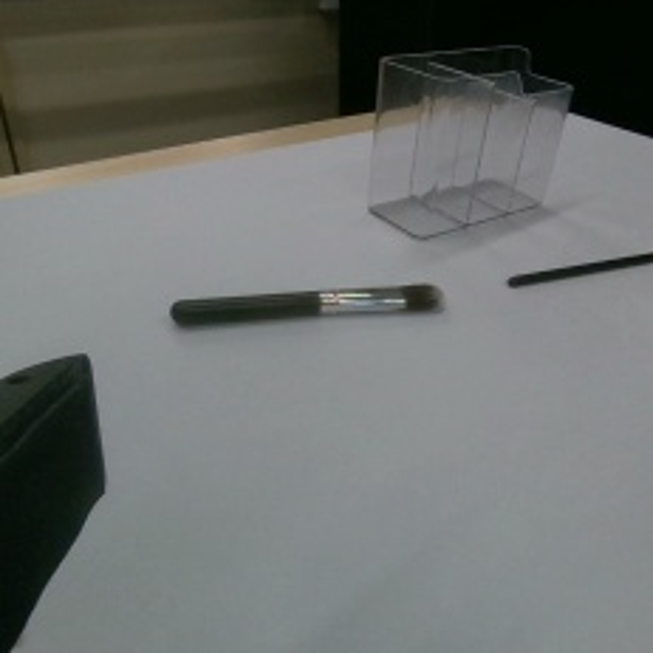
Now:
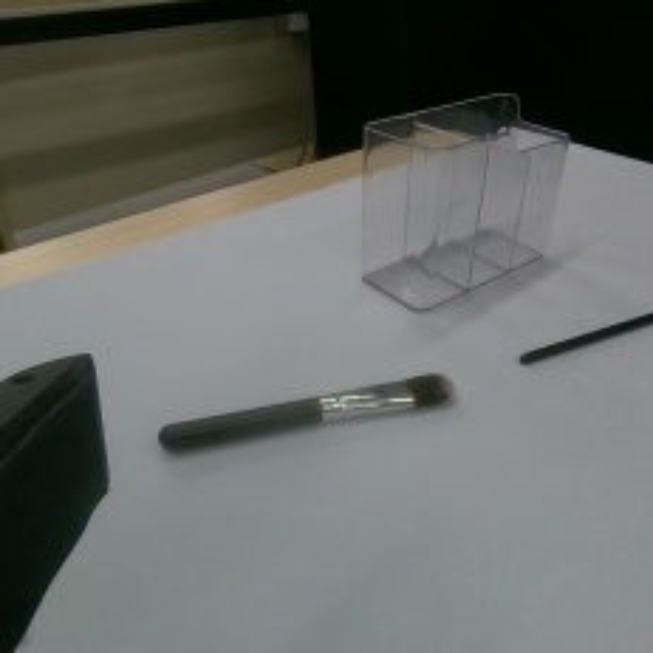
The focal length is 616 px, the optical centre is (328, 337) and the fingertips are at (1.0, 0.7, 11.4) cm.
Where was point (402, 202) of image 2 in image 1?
[411, 142]
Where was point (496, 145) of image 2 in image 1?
[503, 93]
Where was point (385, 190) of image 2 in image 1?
[396, 128]
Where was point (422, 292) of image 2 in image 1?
[424, 224]
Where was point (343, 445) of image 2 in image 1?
[340, 334]
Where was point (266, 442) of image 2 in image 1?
[268, 325]
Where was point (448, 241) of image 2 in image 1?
[451, 187]
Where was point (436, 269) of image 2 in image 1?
[439, 207]
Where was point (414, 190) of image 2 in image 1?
[423, 130]
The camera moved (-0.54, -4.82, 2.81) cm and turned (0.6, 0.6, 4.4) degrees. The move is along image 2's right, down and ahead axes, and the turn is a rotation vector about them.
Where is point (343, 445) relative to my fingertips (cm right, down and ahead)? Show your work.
Match in image 1: (340, 334)
Lens distortion: small
Without the rotation = (340, 334) rotated by (-0.6, -0.6, -4.4) degrees = (334, 340)
Shift in y = 340 - 445 = -105 px
Pixels from centre = 340 - 337 = 3 px
Depth = (focal length * move down - pixels from centre * move ahead) / shift = (616 * (-4.82) - 3 * 2.81) / (-105) = (-2969.12 - 8.43) / (-105) = -2977.55 / (-105) = 28.4 cm
Right of the camera = (x - centre x) * depth / focal length = (343 - 328) * 28.4 / 616 = 0.7 cm
Down from the camera = (y - centre y) * depth / focal length = (445 - 337) * 28.4 / 616 = 5.0 cm
From the fingertips = (right, down, depth) - fingertips = (0.7, 5.0, 28.4) - (1.0, 0.7, 11.4) = (-0.3, 4.3, 17.0) cm
Between the fingers? no
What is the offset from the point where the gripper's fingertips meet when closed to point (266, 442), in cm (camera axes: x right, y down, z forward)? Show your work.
Match in image 1: (268, 325)
Lens distortion: small
Without the rotation = (268, 325) rotated by (-0.6, -0.6, -4.4) degrees = (261, 336)
Shift in y = 336 - 442 = -106 px
Pixels from centre = 336 - 337 = -1 px
Depth = (focal length * move down - pixels from centre * move ahead) / shift = (616 * (-4.82) - (-1) * 2.81) / (-106) = (-2969.12 - (-2.81)) / (-106) = -2966.31 / (-106) = 28.0 cm
Right of the camera = (x - centre x) * depth / focal length = (266 - 328) * 28.0 / 616 = -2.8 cm
Down from the camera = (y - centre y) * depth / focal length = (442 - 337) * 28.0 / 616 = 4.8 cm
From the fingertips = (right, down, depth) - fingertips = (-2.8, 4.8, 28.0) - (1.0, 0.7, 11.4) = (-3.8, 4.1, 16.6) cm
Between the fingers? no
